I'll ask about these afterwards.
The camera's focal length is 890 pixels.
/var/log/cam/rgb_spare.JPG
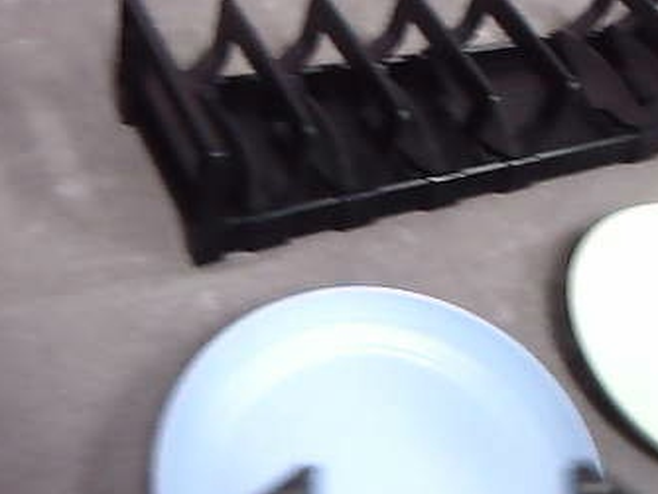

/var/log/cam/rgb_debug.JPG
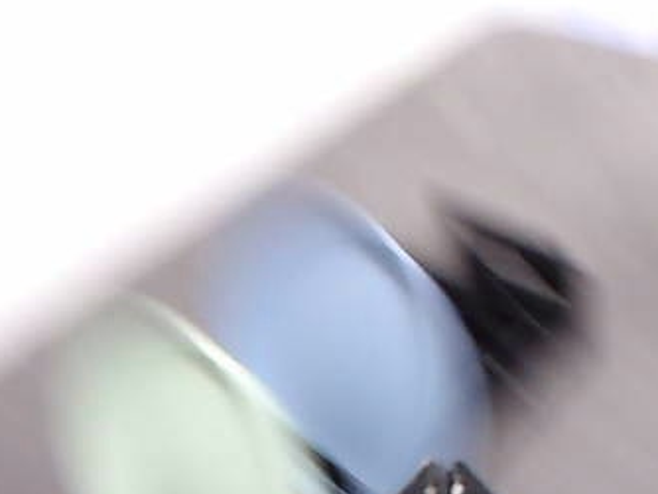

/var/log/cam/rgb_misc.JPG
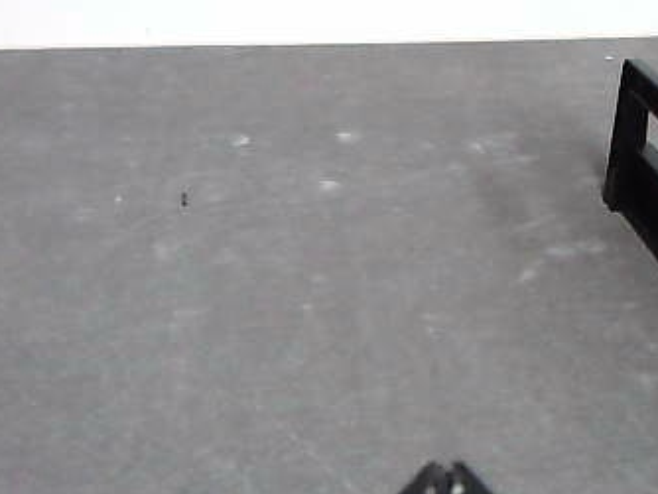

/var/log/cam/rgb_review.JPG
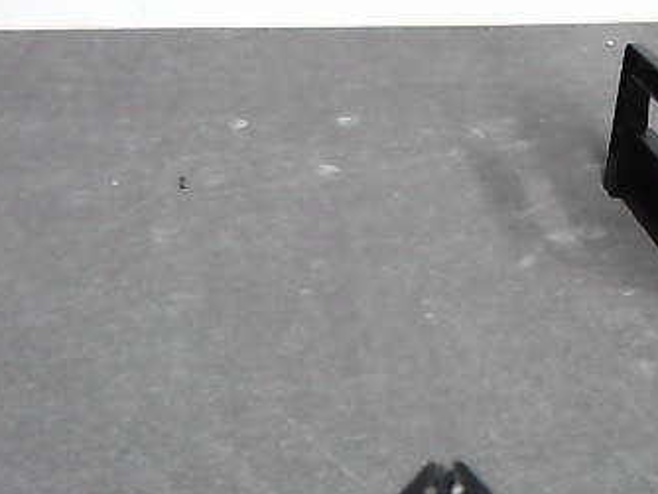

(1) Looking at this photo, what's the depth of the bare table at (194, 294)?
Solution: 0.385 metres
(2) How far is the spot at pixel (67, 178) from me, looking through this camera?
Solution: 0.484 metres
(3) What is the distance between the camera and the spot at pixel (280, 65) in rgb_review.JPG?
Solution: 0.634 metres
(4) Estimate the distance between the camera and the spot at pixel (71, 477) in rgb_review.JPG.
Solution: 0.294 metres
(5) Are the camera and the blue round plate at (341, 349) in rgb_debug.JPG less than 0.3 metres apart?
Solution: No
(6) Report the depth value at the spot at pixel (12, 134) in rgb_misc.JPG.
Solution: 0.561 metres
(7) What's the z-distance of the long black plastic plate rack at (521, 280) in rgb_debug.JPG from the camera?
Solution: 0.640 metres
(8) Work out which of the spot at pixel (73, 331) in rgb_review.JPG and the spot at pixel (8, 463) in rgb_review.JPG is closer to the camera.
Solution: The spot at pixel (8, 463) in rgb_review.JPG
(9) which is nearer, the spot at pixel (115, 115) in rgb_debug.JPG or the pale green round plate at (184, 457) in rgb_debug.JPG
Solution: The pale green round plate at (184, 457) in rgb_debug.JPG
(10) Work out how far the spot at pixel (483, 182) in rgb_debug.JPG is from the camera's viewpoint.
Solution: 0.810 metres
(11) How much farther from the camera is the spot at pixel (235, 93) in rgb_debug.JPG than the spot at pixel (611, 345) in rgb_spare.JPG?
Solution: 0.418 metres
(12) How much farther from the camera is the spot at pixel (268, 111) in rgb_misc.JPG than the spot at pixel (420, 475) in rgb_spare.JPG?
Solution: 0.182 metres
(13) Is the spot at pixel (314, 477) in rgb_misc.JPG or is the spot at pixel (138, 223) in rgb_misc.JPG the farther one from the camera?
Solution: The spot at pixel (138, 223) in rgb_misc.JPG
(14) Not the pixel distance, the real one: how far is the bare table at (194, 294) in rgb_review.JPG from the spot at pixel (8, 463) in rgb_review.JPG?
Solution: 0.108 metres
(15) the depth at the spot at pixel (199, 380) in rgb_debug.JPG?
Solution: 0.481 metres
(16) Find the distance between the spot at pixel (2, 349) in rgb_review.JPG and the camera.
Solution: 0.354 metres
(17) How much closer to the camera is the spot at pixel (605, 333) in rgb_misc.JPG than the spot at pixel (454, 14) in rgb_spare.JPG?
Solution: 0.299 metres
